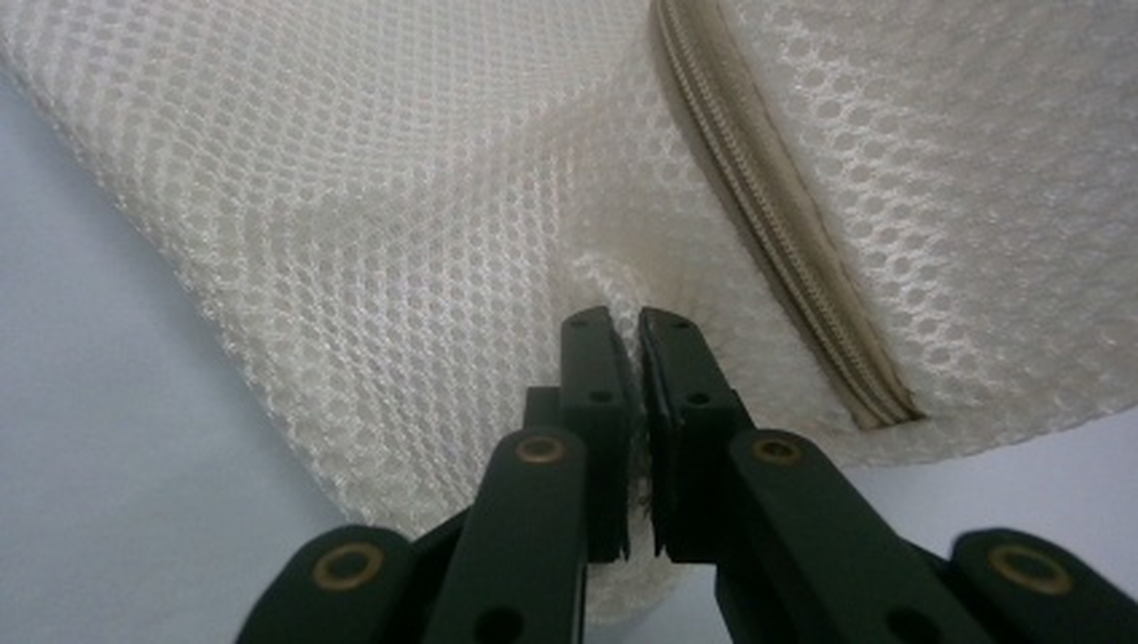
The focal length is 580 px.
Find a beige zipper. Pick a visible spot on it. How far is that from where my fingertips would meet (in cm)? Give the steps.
Where the fingertips would meet: pixel (618, 361), depth ≈ 11.4 cm
Beige zipper: pixel (766, 173), depth ≈ 9.3 cm
Forward = object depth − fingertip depth = 9.3 − 11.4 = -2.1 cm
Right of the fingertips ≈ 2.2 cm
Down from the fingertips ≈ -3.1 cm
Total distance = √(forward² + right² + down²) = √((-2.1)² + 2.2² + (-3.1)²) = 4.3 cm
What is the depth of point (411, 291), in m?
0.121
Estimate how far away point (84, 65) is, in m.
0.115
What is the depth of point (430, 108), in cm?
15.0
